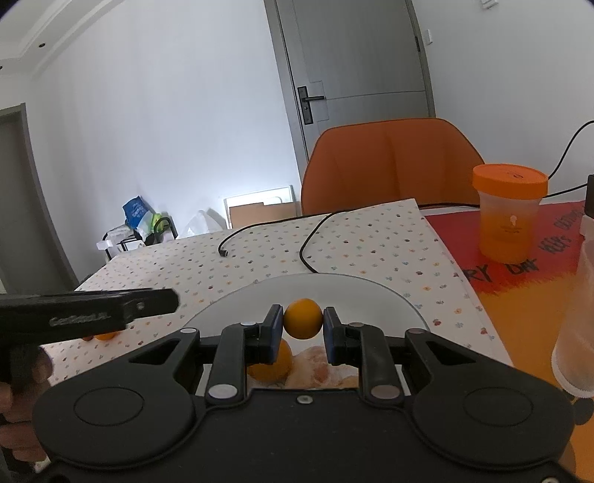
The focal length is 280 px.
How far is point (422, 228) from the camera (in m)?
0.390
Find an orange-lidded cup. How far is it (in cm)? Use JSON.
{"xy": [512, 191], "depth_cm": 23.1}
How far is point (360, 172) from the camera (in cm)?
65.1
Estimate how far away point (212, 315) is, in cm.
24.3
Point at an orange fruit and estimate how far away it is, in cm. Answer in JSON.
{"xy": [302, 321], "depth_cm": 12.7}
